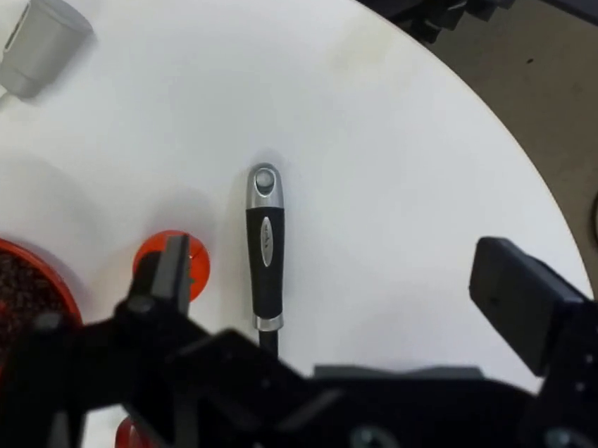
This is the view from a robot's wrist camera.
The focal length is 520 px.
<question>If you widened the canvas to add room next to the tipped grey cup on the side away from the tomato at pixel (200, 269), which edge would you extend, left or right?</question>
<answer>left</answer>
<question>Suppose the image is cut in two down the middle and only the right piece is saved. Is the tipped grey cup in the saved piece?</question>
<answer>no</answer>
